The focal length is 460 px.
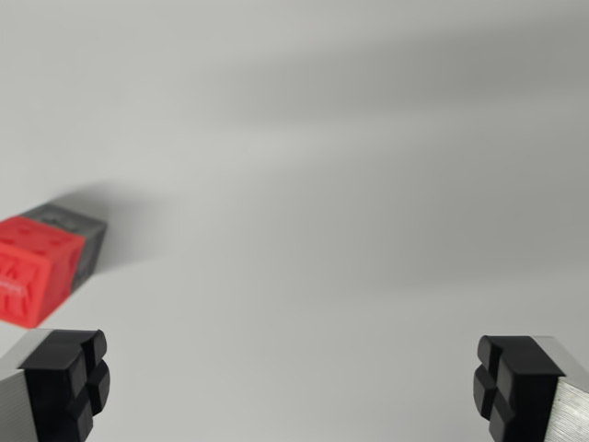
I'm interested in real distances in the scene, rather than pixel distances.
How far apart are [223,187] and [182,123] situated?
0.062 metres

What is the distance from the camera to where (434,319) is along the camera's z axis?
0.437 m

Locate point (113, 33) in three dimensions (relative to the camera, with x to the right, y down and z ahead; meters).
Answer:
(-0.149, -0.150, 0.372)

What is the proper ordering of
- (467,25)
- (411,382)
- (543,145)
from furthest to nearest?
(411,382), (543,145), (467,25)

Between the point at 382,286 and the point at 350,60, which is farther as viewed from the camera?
the point at 382,286

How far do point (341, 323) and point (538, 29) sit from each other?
29.9 centimetres

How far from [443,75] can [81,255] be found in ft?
1.059

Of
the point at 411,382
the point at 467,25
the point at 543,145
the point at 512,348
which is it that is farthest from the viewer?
the point at 411,382

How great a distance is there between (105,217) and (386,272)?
0.835ft

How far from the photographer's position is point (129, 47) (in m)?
0.375

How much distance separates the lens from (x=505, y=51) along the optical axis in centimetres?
38.0

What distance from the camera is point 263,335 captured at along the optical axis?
0.438 meters

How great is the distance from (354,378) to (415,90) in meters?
0.270

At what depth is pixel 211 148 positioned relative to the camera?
39.5cm

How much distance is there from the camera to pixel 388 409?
46.0 centimetres

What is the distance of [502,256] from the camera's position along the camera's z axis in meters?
0.423

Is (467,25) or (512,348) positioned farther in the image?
(467,25)

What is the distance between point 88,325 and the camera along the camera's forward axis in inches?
17.05

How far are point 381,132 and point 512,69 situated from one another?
4.55 inches

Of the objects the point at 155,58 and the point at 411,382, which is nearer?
the point at 155,58

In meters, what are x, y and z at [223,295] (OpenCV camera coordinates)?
(-0.072, 0.067, 0.428)

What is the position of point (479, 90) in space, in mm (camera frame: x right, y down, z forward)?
(147, -109, 387)

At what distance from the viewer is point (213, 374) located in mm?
448
